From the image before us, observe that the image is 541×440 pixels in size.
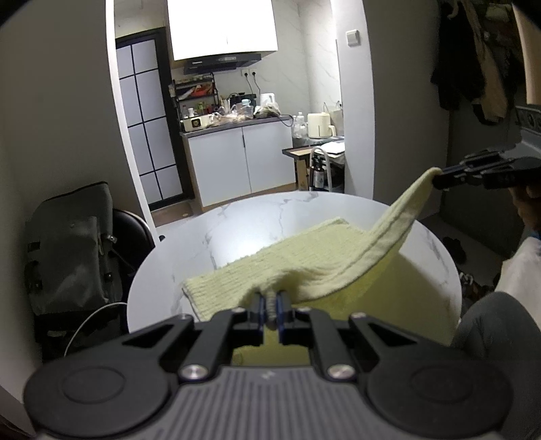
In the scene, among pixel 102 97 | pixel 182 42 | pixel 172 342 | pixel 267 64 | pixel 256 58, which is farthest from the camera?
pixel 267 64

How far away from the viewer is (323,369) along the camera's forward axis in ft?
0.199

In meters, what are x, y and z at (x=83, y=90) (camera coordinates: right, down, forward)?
(-0.624, -0.501, 0.560)

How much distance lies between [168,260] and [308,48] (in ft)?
9.668

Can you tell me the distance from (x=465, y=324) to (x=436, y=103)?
5.310 ft

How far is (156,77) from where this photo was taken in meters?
1.931

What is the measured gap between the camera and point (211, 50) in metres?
1.687

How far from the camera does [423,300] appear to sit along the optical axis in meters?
0.290

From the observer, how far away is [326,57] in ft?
6.894

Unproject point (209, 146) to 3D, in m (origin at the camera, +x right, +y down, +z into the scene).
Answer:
(-0.496, -0.794, 2.015)

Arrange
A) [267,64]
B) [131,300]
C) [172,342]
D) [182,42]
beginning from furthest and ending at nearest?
[267,64]
[182,42]
[131,300]
[172,342]

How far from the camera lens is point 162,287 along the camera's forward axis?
384mm

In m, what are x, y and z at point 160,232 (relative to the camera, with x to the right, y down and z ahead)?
(-0.981, -0.061, 2.152)

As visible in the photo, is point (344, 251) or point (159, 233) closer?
point (344, 251)

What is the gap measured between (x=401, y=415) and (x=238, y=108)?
8.068ft

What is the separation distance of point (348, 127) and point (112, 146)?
1.227 m

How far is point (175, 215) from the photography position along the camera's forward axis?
2392mm

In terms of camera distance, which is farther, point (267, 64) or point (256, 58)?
point (267, 64)

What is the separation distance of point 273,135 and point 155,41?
1619 millimetres

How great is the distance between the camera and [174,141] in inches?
91.21

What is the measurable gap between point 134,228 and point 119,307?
0.274m

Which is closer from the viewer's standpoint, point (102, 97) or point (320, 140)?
point (102, 97)

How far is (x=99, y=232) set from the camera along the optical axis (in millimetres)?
634
